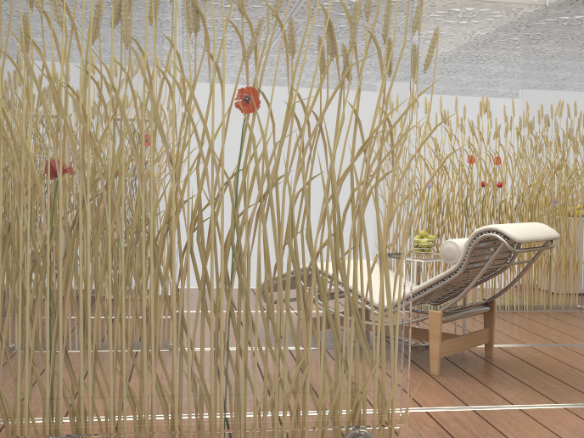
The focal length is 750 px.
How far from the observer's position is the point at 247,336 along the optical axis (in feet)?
6.39

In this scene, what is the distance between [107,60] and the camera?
73.2 inches

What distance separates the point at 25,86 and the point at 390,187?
0.95 meters

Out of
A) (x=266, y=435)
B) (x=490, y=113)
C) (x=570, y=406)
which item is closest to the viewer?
(x=266, y=435)

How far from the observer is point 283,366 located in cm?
196

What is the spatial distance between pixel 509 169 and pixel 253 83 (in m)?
4.45

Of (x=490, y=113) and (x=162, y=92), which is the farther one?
(x=490, y=113)

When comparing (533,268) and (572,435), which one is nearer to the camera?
(572,435)

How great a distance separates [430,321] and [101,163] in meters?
2.52

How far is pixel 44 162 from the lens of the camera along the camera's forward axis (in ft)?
6.08

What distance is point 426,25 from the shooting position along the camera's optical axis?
581 cm

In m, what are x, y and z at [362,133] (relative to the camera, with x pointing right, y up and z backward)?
(0.19, 0.22, -1.96)

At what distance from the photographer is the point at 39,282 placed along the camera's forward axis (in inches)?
73.5

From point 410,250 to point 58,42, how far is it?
1036 millimetres

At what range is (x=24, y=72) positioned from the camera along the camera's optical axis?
6.02 feet

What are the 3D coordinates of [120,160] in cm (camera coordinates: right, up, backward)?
(-42, 15, -188)

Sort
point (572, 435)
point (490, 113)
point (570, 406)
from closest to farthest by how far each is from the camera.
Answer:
point (572, 435)
point (570, 406)
point (490, 113)

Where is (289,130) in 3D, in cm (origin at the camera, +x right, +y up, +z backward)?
(-1, 23, -193)

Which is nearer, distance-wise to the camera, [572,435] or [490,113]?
[572,435]

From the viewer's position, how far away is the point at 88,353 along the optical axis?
1893 millimetres

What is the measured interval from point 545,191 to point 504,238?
2.15 m

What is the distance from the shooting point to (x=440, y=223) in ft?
19.4

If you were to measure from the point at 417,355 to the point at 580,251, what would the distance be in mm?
2376
